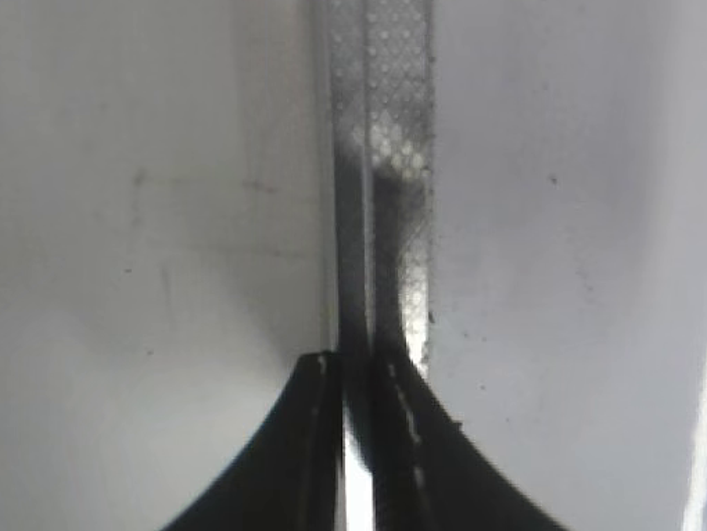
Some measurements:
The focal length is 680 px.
### Pixel [613, 78] and pixel [598, 183]: distance in centimetres?
1.7 cm

### What's the z-distance of pixel [589, 171] from the camera?
1. 24.3 cm 2. 52.5 cm 3. 11.2 cm
3.

### closer one? pixel [613, 78] / pixel [484, 445]
1. pixel [613, 78] 2. pixel [484, 445]
1.

### Find the depth of pixel [13, 415].
1. 7.1 cm 2. 4.1 cm 3. 12.2 cm 4. 21.1 cm
3.

### I want to know how far pixel [643, 133] is from the camera.
1. 2.6 cm 2. 5.3 cm 3. 11.1 cm 4. 1.2 cm
3.

### Please report the distance between the lens and pixel [598, 183].
1. 11.3 cm 2. 7.9 cm 3. 5.6 cm
1.

### I want to know how far pixel [462, 294] is from the camera.
1. 11.6 cm 2. 7.9 cm 3. 3.7 cm 4. 5.4 cm
1.

